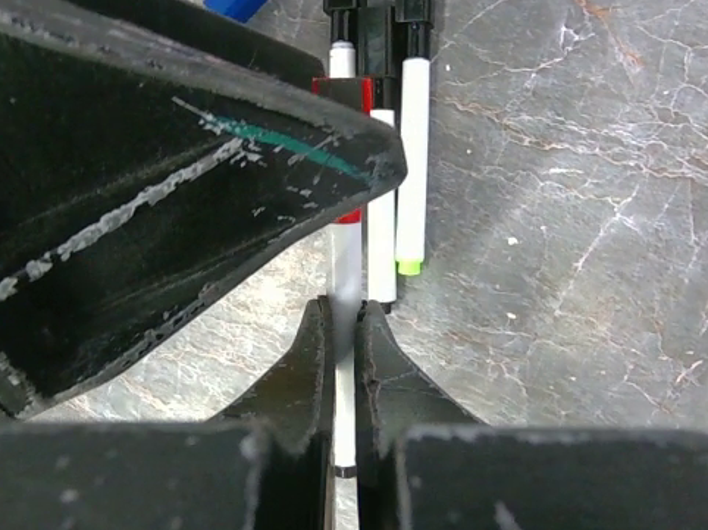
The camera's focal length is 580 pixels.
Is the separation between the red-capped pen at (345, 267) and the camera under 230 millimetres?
Yes.
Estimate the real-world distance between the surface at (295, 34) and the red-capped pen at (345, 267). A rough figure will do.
About 109 millimetres.
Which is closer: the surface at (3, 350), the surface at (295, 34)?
The surface at (3, 350).
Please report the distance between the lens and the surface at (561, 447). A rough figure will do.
About 34 millimetres.
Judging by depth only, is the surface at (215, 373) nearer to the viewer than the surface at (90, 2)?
No.
